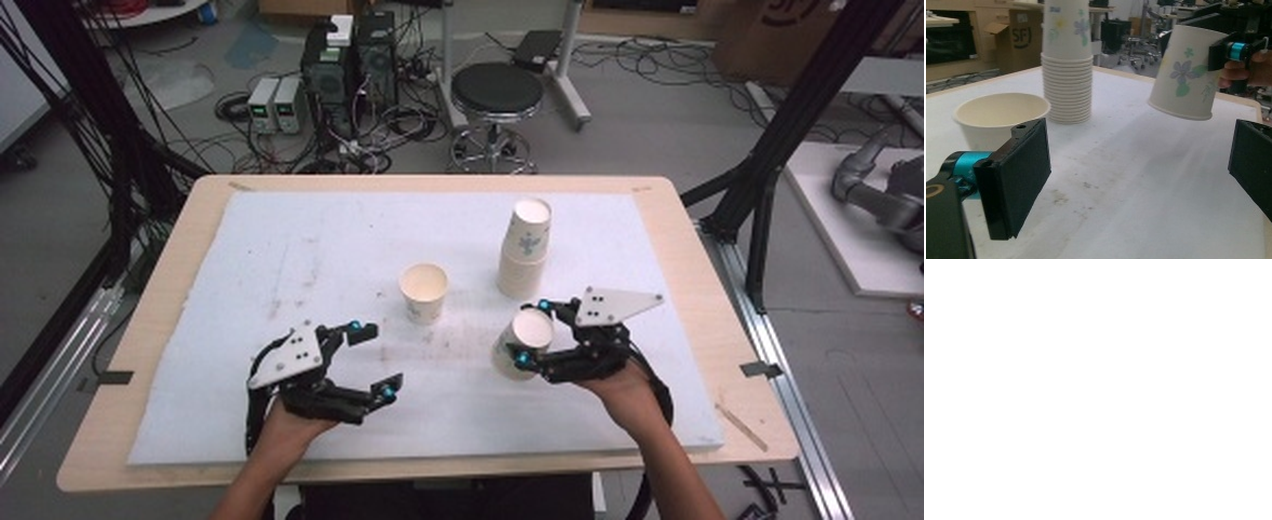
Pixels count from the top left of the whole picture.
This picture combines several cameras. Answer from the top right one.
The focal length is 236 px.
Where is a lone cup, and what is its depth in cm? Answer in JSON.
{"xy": [1000, 114], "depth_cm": 22.2}
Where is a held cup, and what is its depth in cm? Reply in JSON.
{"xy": [1186, 72], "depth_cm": 21.5}
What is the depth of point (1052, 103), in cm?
33.6
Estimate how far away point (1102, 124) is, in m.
0.36
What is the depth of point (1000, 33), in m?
2.32
